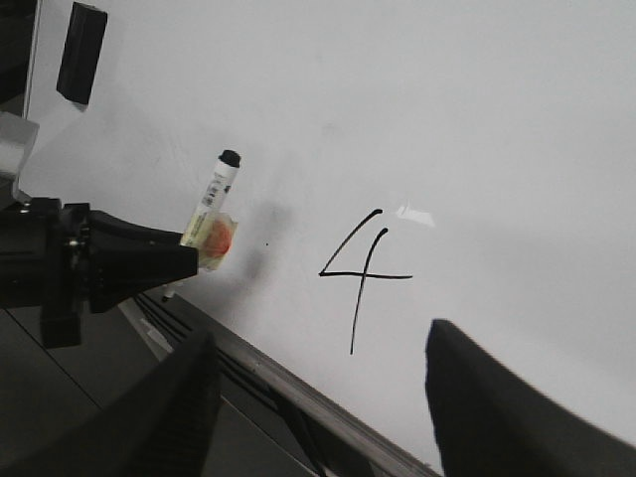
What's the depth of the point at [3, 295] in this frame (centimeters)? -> 29.0
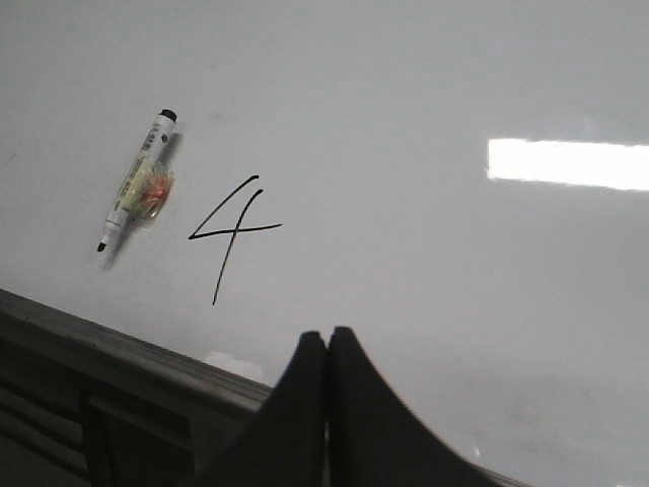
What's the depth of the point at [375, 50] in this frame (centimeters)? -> 39.9
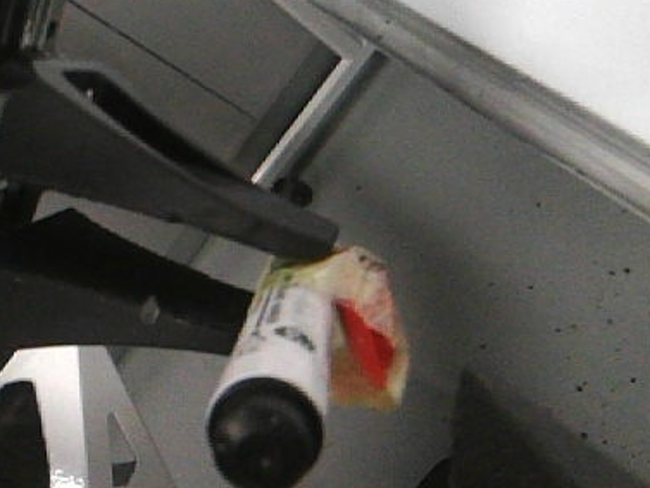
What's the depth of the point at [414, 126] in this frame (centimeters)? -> 135.9
